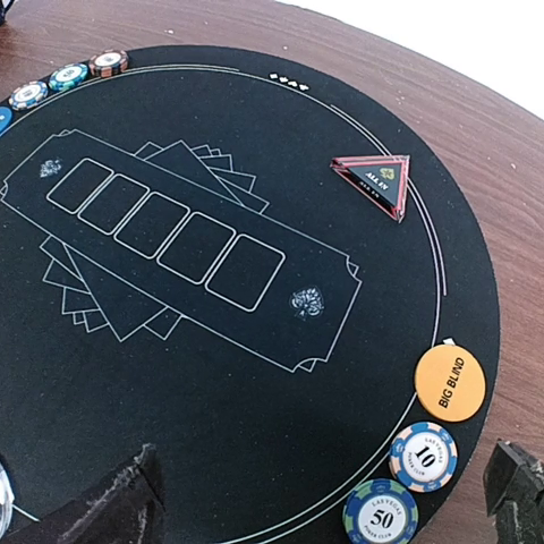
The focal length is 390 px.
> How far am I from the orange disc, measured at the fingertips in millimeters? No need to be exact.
147 millimetres
